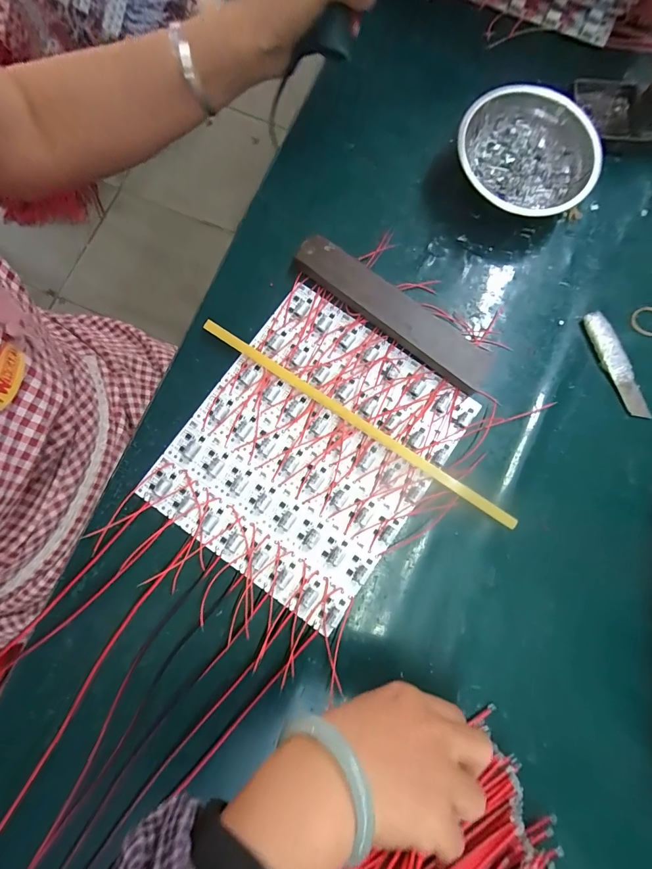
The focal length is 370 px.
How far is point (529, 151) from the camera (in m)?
0.32
